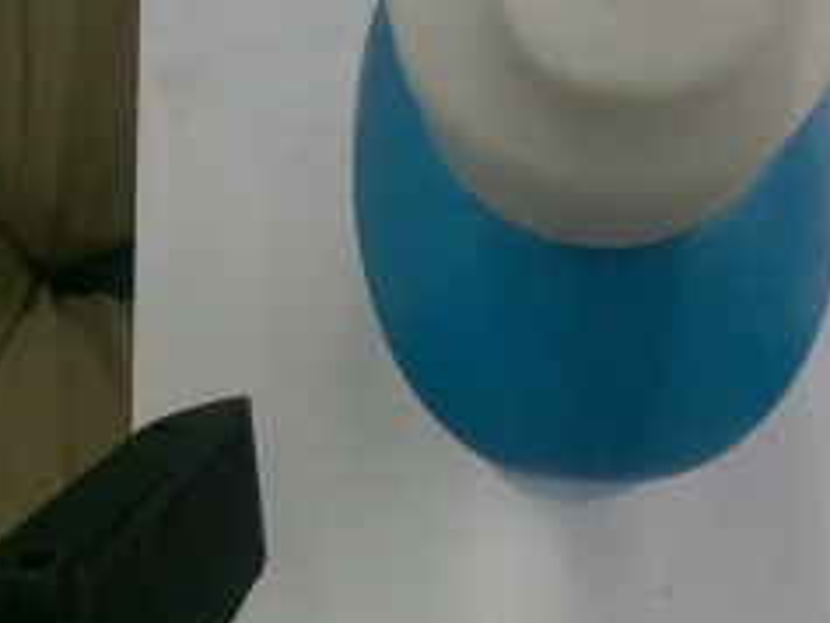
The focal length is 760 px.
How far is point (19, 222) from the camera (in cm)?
39.7
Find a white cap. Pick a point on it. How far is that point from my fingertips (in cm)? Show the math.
Where the fingertips would meet: at (578, 432), depth ≈ 11.2 cm
White cap: at (618, 82), depth ≈ 4.1 cm
Ahead = object depth - fingertip depth = 4.1 - 11.2 = -7.1 cm
Right of the fingertips ≈ -0.3 cm
Down from the fingertips ≈ -2.3 cm
Total distance = sqrt(ahead^2 + right^2 + down^2) = sqrt((-7.1)^2 + (-0.3)^2 + (-2.3)^2) = 7.5 cm
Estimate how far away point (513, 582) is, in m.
0.231
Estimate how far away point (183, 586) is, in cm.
7.7
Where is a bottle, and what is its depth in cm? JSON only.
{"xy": [597, 127], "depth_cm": 4.5}
